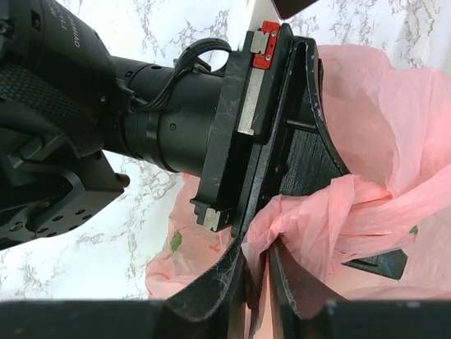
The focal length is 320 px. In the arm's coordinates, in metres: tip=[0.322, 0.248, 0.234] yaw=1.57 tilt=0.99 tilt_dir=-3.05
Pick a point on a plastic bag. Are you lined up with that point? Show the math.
Plastic bag: pixel (413, 137)
Where the gripper would land if it went straight down: (257, 243)
Error right in the picture ≈ 0.071 m
Error up in the picture ≈ 0.046 m
Picture right, in the arm's axes = (cos(yaw), sin(yaw)) = (cos(1.57), sin(1.57)) = (0.001, 1.000)
Picture up, in the arm's axes = (-sin(yaw), cos(yaw)) = (-1.000, 0.001)
Move = error right × picture right + error up × picture up = 0.071 × (0.001, 1.000) + 0.046 × (-1.000, 0.001) = (-0.046, 0.071) m
New position = tip + move = (0.322, 0.248) + (-0.046, 0.071) = (0.276, 0.319) m
Distance to move = √((-0.046)² + 0.071²) = 0.085 m
Lined up (within 0.02 m)? 0.085 ≥ 0.02, so no
